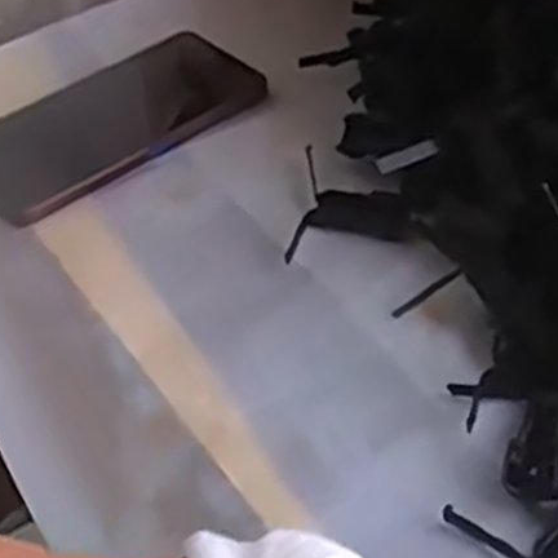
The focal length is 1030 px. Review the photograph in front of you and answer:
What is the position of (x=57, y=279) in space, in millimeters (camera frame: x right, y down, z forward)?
(-102, 0, 481)

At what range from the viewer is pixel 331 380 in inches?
17.00

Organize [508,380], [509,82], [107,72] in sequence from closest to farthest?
[508,380] < [509,82] < [107,72]

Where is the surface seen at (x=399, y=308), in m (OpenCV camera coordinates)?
(0.054, 0.013, 0.454)

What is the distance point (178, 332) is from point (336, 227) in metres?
0.093

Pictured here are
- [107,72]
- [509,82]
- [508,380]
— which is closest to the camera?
[508,380]

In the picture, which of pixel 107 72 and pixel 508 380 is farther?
pixel 107 72

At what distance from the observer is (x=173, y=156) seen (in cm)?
53.9

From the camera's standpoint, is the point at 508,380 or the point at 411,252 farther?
the point at 411,252

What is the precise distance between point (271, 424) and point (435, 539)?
0.272 feet

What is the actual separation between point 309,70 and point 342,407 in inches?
9.21

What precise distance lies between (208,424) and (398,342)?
3.50 inches

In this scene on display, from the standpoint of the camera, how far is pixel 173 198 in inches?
20.27

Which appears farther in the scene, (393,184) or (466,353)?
(393,184)

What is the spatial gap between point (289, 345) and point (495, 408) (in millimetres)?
94

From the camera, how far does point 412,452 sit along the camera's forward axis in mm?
398

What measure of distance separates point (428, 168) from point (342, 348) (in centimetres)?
10.3

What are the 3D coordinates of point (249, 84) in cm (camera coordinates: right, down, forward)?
(-1.6, -10.9, 57.8)

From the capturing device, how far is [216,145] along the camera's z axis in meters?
0.545

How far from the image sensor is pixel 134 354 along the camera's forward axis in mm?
451

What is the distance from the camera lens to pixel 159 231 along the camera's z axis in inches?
19.65

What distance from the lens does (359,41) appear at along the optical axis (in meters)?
0.596

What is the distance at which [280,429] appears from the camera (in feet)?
1.360
